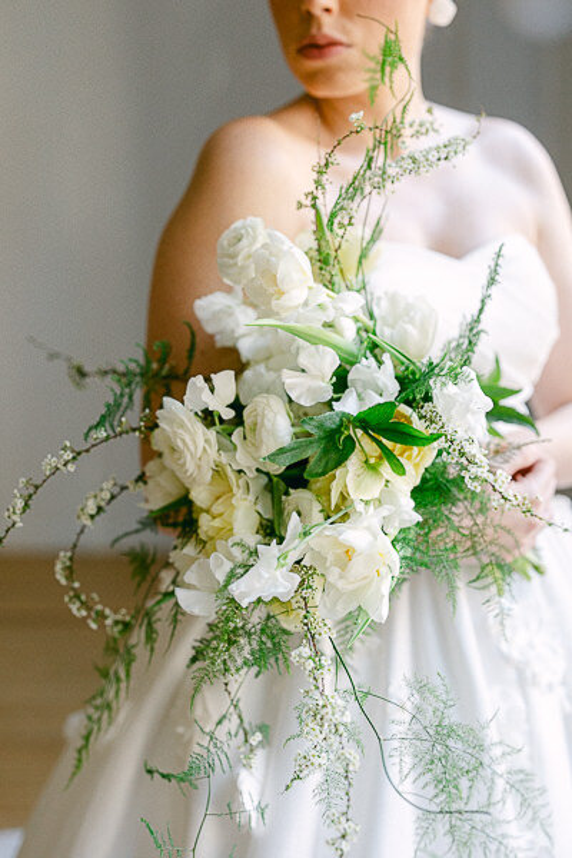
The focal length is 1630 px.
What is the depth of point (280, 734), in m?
1.24
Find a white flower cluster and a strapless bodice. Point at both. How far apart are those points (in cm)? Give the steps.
White flower cluster: pixel (325, 744), depth ~ 104.1 cm
Strapless bodice: pixel (461, 298), depth ~ 139.5 cm
Gap across the image ~ 33.8 cm
Depth gap = 139.5 - 104.1 = 35.4 cm
Distance = sqrt(gap across the image**2 + depth gap**2) = sqrt(33.8**2 + 35.4**2) = 48.9 cm
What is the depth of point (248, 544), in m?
1.12
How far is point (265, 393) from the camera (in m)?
1.15
